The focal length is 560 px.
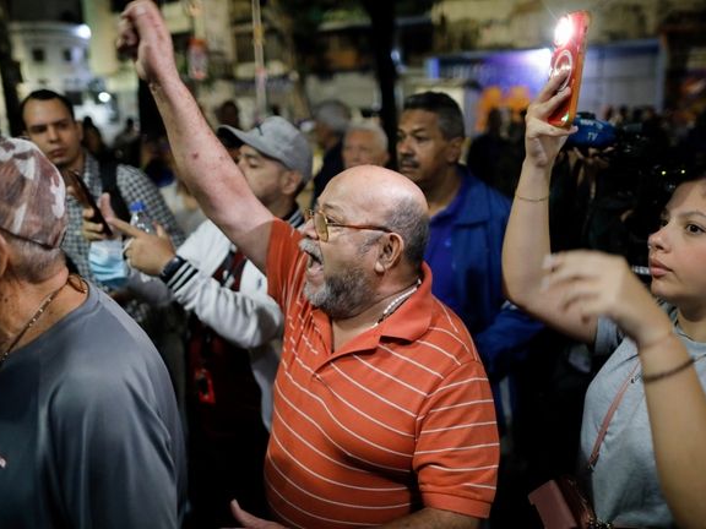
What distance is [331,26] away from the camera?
104ft

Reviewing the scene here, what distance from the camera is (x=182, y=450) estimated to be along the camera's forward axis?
1.75 metres

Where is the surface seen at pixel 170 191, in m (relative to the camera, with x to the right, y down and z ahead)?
(-1.87, -0.75, 5.72)

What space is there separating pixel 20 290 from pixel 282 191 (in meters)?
1.96

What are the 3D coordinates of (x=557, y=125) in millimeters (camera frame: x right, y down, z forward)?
(663, -452, 1813)

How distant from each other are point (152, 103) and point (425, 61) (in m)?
23.1

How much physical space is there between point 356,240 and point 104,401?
38.9 inches

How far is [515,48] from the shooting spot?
21.8 m

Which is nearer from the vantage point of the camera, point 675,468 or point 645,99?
point 675,468

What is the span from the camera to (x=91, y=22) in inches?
1576

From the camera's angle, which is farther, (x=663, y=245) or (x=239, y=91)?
(x=239, y=91)

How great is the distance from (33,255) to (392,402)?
42.8 inches

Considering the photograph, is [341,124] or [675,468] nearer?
[675,468]

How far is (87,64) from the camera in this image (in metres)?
42.2

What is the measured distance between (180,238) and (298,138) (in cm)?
118

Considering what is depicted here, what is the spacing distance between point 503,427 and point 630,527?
1.55 metres

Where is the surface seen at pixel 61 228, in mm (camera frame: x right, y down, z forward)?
(-762, -95, 1462)

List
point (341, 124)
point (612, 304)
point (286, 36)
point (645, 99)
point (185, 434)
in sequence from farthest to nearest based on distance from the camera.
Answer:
point (286, 36) > point (645, 99) > point (341, 124) > point (185, 434) > point (612, 304)

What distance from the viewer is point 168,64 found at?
216cm

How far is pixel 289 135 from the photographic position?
333cm

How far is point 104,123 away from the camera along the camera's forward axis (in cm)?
3487

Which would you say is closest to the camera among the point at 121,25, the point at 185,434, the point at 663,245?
the point at 663,245

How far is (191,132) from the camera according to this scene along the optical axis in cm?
230
